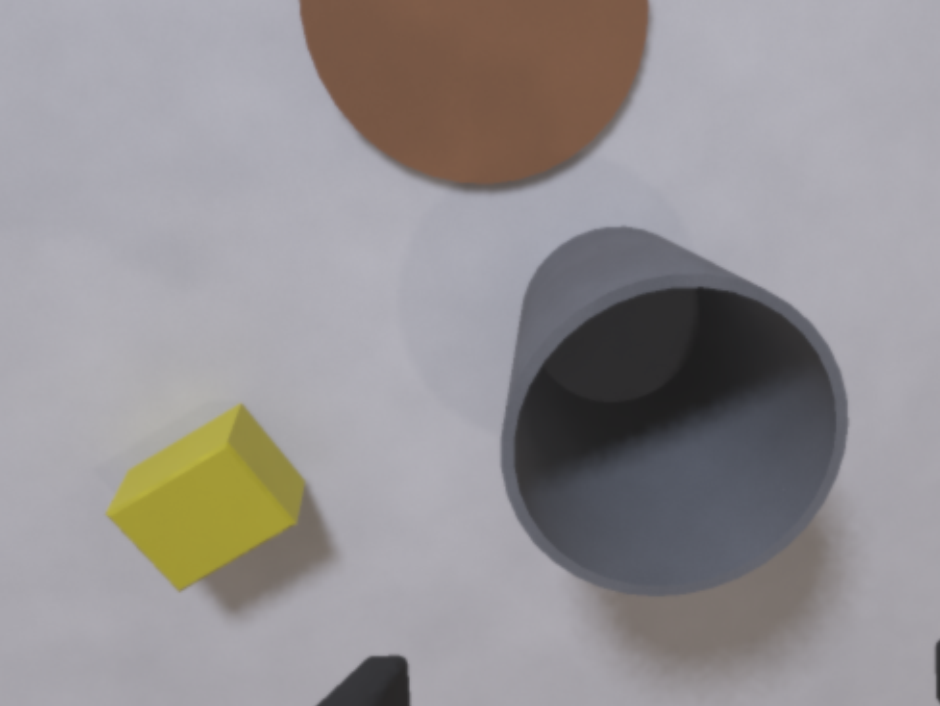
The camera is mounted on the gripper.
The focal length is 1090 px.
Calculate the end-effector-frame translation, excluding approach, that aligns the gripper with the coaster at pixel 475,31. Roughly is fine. 2 in left; 5 in up
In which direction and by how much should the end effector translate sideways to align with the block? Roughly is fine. 5 in left
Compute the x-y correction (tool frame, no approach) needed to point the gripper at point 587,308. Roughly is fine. 1 in left; 2 in up
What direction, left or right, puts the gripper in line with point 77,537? Left
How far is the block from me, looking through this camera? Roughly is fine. ~12 in
